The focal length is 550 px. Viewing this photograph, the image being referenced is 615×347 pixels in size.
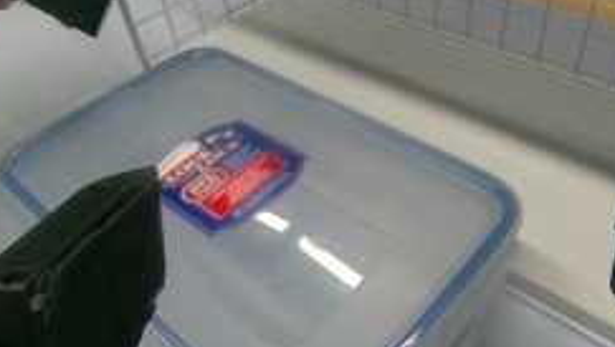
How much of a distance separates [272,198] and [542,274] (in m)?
0.121

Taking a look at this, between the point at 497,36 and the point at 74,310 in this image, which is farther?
the point at 497,36

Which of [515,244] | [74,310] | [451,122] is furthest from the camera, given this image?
[451,122]

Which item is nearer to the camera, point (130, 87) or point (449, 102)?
point (130, 87)

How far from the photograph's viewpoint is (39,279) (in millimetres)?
63

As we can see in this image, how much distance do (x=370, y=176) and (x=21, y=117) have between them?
0.282 meters

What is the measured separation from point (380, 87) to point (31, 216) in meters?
0.206

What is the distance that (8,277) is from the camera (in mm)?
63

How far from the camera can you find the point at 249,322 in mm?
167

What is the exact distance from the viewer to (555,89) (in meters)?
0.317

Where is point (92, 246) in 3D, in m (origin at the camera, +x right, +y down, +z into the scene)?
(-0.027, 0.009, 0.071)

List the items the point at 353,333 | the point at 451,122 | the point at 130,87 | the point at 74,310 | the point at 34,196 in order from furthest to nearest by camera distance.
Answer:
1. the point at 451,122
2. the point at 130,87
3. the point at 34,196
4. the point at 353,333
5. the point at 74,310

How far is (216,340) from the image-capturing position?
164 mm

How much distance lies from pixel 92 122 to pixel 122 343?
194mm

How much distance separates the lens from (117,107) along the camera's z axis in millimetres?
260

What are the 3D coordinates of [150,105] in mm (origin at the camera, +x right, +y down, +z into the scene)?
(-72, -32, 258)

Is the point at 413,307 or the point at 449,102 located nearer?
the point at 413,307

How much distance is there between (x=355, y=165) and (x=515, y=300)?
9.7 cm

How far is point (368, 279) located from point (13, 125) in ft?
0.992

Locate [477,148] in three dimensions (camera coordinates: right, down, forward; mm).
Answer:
(90, -13, 289)

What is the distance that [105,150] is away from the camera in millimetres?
237

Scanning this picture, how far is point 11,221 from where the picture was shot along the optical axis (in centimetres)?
30.8

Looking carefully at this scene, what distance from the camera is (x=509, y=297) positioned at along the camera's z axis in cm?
23.8
